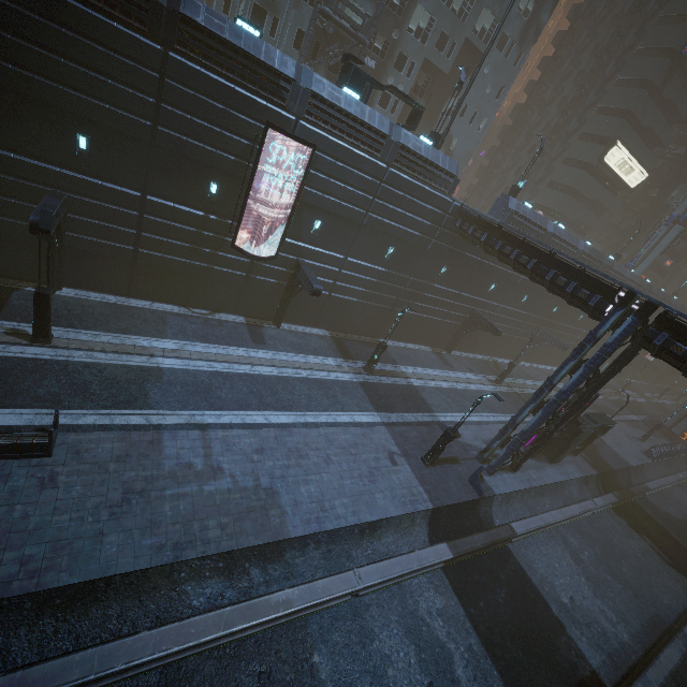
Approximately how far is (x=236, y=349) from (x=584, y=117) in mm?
51164

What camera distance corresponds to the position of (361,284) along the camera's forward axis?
2511 centimetres

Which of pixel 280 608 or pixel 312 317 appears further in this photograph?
pixel 312 317

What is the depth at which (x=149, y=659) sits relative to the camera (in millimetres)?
8625

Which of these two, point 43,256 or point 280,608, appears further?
point 43,256

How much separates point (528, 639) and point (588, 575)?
7173 millimetres

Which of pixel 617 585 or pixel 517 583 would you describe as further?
pixel 617 585

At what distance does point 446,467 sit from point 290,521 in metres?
10.0

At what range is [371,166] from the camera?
20.1m

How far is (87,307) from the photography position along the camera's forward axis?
17422mm

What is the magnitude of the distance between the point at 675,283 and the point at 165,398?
10334 centimetres

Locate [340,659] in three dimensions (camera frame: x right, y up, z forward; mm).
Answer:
(-85, -10037, 10906)

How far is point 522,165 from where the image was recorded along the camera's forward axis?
49875 mm

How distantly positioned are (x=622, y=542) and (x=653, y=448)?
1667cm

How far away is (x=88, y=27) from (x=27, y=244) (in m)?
9.60

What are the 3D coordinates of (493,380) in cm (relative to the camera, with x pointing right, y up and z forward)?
(1433, -354, 3288)

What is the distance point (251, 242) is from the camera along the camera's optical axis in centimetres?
2012

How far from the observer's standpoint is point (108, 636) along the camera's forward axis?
29.9ft

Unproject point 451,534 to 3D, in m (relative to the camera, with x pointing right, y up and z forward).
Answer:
(5.26, -9.28, 16.73)

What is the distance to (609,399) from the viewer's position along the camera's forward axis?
146 feet

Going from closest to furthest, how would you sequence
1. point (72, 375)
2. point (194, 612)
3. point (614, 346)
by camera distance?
point (194, 612), point (72, 375), point (614, 346)

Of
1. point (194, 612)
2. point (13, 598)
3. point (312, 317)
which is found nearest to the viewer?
point (13, 598)

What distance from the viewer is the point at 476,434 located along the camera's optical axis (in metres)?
23.4
